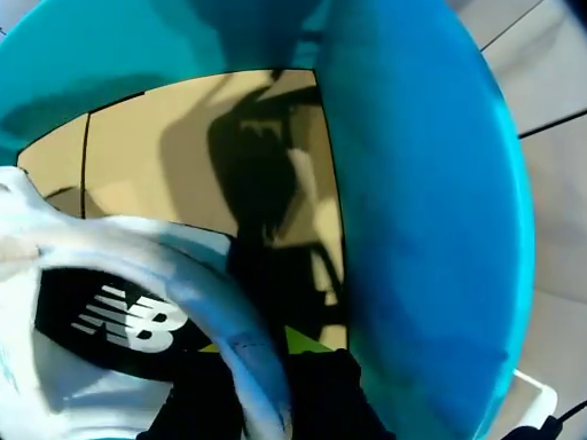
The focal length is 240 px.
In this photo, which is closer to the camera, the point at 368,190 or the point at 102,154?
the point at 368,190

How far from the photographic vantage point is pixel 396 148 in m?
0.088

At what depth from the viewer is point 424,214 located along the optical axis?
7.5 centimetres

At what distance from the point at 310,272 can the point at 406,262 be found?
87 mm

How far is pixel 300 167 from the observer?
0.172 m

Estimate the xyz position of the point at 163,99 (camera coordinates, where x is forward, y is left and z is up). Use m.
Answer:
(0.164, 0.106, 0.104)

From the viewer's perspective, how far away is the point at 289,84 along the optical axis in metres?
0.176

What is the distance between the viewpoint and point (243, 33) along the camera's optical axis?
129 mm

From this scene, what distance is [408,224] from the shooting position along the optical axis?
87 millimetres

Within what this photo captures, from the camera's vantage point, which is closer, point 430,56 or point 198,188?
point 430,56

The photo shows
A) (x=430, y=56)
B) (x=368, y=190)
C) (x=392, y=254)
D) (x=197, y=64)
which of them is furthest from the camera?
(x=197, y=64)

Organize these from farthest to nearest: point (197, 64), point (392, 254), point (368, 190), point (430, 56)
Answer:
1. point (197, 64)
2. point (368, 190)
3. point (392, 254)
4. point (430, 56)

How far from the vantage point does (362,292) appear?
14.0 centimetres

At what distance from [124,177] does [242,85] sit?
120mm

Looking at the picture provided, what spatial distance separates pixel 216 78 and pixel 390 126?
6.01 inches

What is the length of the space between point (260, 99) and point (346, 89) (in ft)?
0.251

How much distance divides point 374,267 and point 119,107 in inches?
9.37

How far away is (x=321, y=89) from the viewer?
17.1 centimetres

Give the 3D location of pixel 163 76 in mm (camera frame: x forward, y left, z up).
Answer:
(152, 102, 121)

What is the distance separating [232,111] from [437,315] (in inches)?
7.12

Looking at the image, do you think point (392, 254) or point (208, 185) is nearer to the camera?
point (392, 254)

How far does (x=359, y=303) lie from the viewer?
146 millimetres

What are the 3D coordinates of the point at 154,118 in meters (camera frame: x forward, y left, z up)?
(0.162, 0.111, 0.086)
